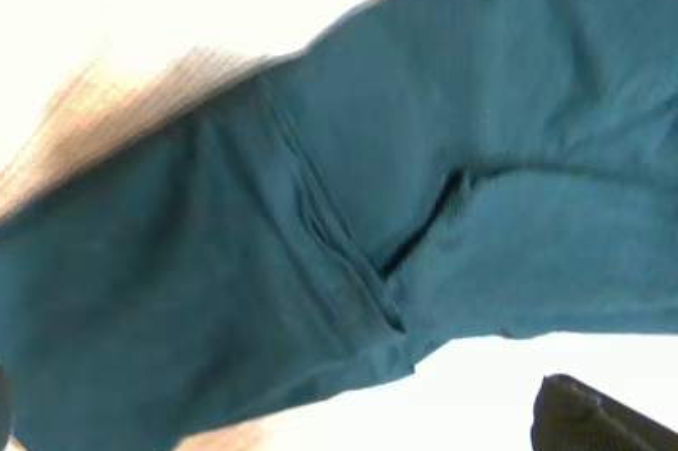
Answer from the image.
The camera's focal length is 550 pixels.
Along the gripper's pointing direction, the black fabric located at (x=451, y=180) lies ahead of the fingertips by 0.18 m.
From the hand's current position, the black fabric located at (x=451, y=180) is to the right.
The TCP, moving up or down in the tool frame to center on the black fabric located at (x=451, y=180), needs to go 0.04 m down.
